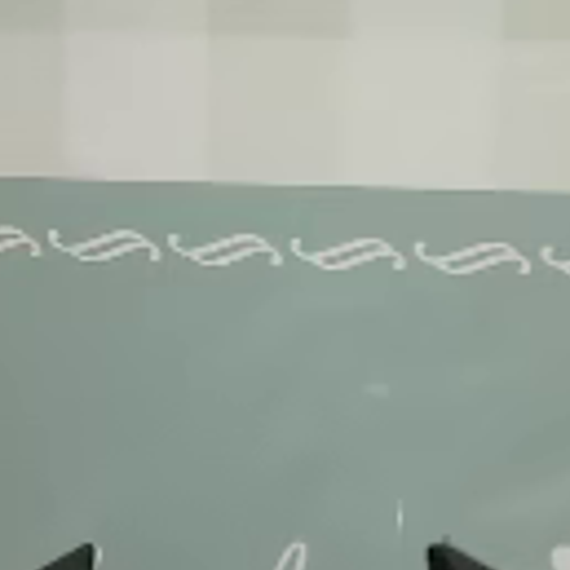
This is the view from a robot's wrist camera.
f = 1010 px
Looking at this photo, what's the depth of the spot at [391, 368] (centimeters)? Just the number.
30.0
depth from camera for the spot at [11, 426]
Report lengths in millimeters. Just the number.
309
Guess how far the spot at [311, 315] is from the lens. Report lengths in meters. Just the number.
0.299
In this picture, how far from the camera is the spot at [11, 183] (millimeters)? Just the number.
299
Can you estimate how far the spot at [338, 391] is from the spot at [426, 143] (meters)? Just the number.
0.076
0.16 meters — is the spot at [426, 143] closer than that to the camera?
Nope.
